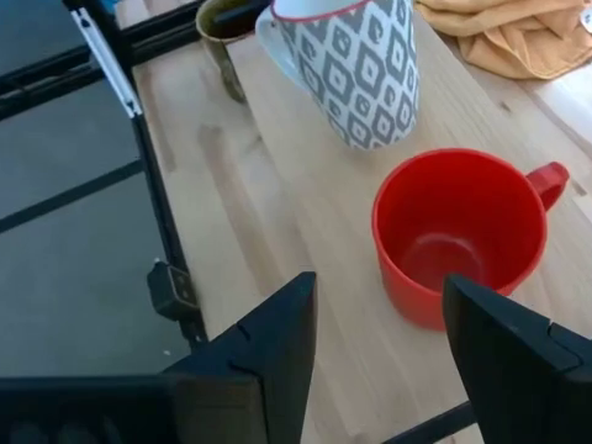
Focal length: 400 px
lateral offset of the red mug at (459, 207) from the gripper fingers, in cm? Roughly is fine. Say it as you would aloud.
Six centimetres right

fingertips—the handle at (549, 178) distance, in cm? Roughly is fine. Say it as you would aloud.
Fifteen centimetres

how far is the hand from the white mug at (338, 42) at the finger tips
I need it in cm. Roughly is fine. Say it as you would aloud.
Eighteen centimetres

